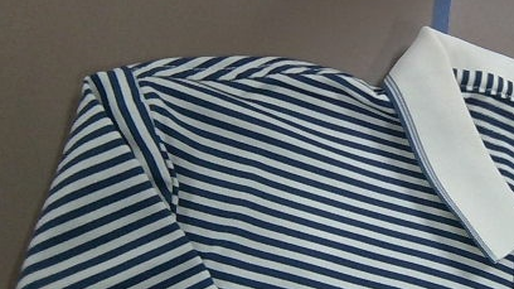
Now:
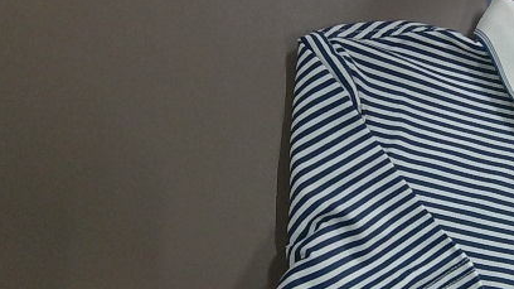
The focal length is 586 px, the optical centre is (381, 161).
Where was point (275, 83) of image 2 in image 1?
[45, 139]
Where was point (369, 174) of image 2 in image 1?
out of view
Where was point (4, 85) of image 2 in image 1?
out of view
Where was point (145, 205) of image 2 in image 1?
out of view
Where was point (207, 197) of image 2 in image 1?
out of view
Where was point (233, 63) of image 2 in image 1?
out of view
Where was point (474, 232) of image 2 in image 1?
out of view
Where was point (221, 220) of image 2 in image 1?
out of view
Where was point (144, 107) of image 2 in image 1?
out of view
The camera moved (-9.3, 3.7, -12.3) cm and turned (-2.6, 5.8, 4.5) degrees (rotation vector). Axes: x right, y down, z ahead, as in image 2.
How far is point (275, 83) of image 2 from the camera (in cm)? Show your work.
Match in image 1: (45, 139)
Lens distortion: small
Without the rotation = (45, 139) rotated by (2.6, -5.8, -4.5) degrees = (-41, 141)
Parallax in x = -41 - 275 = -316 px
Pixels from centre = -41 - 381 = -422 px
Depth = (focal length * move right - pixels from centre * move ahead) / parallax = (586 * (-9.3) - (-422) * (-12.3)) / (-316) = (-5449.8 - 5190.6) / (-316) = -10640.4 / (-316) = 33.7 cm
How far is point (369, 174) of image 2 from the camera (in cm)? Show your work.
Match in image 1: out of view, so can't triangulate
Depth by eye ≈ 33.2 cm
